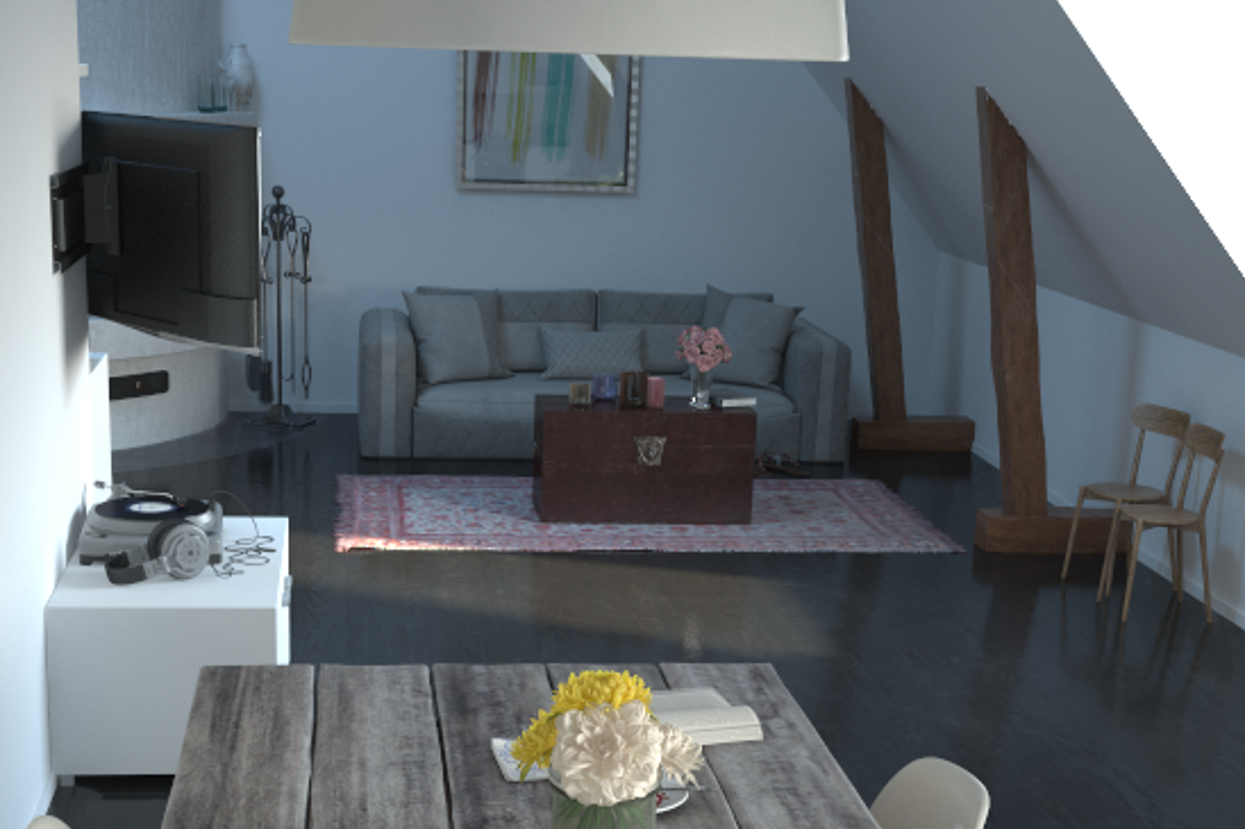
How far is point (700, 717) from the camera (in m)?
3.649
